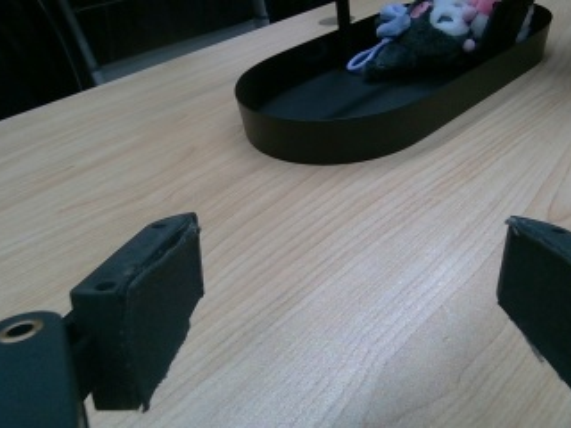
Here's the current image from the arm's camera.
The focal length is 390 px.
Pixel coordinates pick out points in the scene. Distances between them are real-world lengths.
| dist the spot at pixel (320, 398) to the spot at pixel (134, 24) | 178.2 cm. |
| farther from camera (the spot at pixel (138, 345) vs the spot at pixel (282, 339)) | The spot at pixel (282, 339). |
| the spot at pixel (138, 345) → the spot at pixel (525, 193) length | 19.8 cm. |
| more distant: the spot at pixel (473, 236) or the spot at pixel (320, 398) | The spot at pixel (473, 236). |
